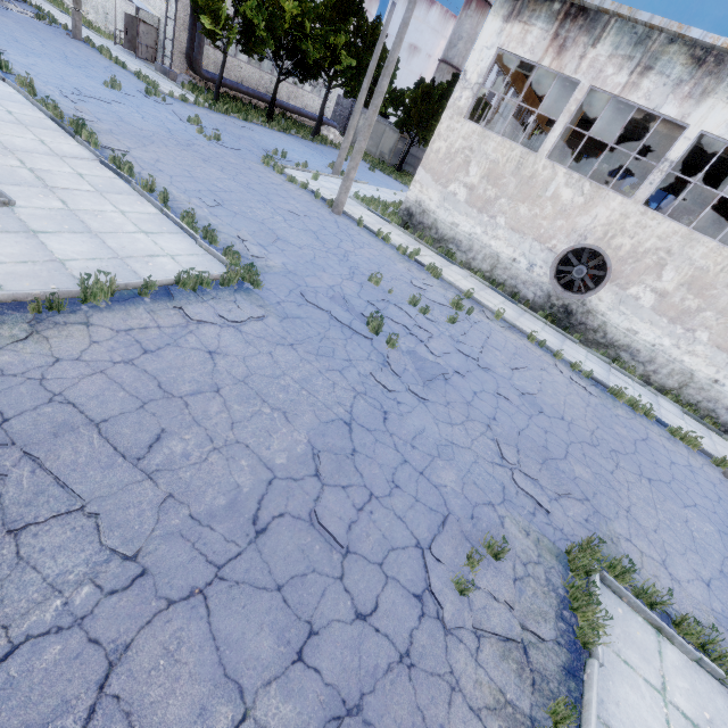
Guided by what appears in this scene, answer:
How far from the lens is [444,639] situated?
162 inches

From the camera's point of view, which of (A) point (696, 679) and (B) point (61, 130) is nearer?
(A) point (696, 679)

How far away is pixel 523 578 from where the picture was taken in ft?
17.1

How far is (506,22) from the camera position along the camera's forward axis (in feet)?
47.5

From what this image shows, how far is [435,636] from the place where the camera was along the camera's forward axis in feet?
13.5

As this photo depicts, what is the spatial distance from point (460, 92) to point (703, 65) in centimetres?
833

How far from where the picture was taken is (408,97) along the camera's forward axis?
32.8 m

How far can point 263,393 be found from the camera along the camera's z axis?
5.93 m

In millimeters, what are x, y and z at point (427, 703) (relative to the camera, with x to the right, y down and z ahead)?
(623, 3349, 3590)

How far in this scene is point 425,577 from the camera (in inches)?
181

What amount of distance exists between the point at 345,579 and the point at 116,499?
2.63 metres

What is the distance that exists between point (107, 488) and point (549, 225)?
687 inches

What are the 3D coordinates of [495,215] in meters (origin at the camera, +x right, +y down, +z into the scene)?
(6.01, -6.79, 16.66)

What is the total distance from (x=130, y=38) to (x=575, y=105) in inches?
1276

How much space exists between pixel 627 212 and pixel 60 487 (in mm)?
18297

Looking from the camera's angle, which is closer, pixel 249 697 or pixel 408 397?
pixel 249 697

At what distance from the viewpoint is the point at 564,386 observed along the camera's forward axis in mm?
11445

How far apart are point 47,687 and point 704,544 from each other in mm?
10968

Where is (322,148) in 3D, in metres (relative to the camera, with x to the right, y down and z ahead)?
(-3.42, -17.74, 29.95)

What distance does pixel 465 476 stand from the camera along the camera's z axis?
6367 millimetres

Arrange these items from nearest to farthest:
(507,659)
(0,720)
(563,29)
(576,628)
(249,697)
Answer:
(0,720) → (249,697) → (507,659) → (576,628) → (563,29)

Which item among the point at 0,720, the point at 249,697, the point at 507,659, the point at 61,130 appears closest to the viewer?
the point at 0,720
